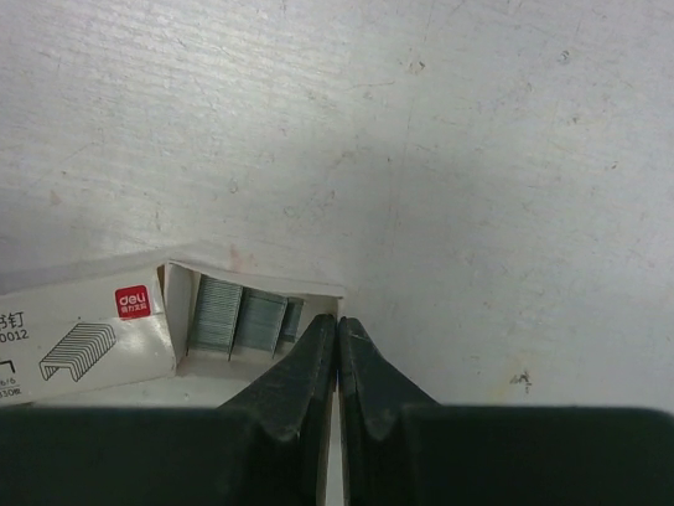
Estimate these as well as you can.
camera-to-point <285, 301> distance - 14.9 centimeters
measured depth of point <651, 218> - 15.2 centimeters
camera depth of point <472, 161> - 14.4 centimeters
